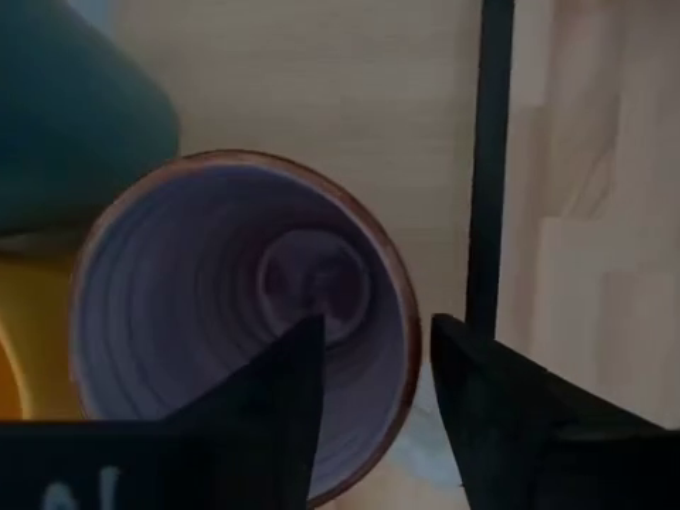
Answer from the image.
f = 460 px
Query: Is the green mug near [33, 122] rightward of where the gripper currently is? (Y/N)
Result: N
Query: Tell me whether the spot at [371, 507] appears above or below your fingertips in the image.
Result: below
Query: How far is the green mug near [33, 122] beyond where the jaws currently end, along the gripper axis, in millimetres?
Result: roughly 25 millimetres
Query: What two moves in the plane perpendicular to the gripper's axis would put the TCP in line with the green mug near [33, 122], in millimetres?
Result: 90 millimetres to the left, 49 millimetres up
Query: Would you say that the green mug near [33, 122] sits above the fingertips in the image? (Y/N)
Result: Y
